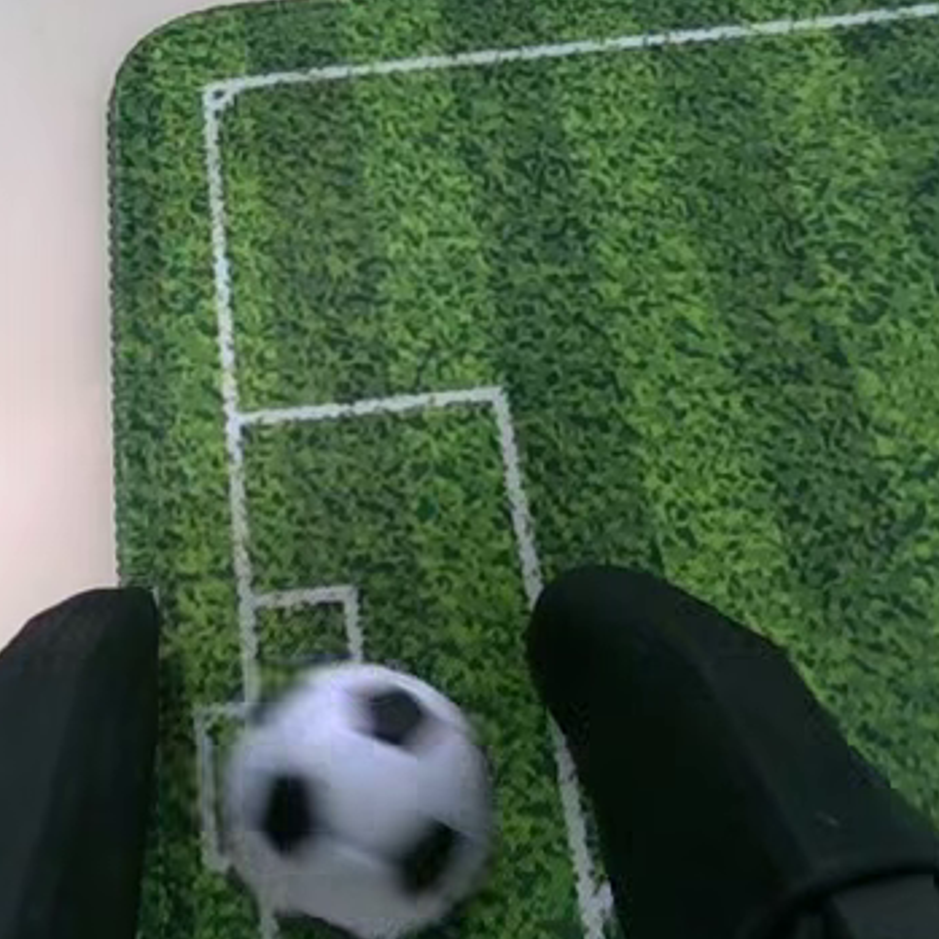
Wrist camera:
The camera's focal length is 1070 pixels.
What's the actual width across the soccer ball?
0.9 inches

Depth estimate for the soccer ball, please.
3.4 inches

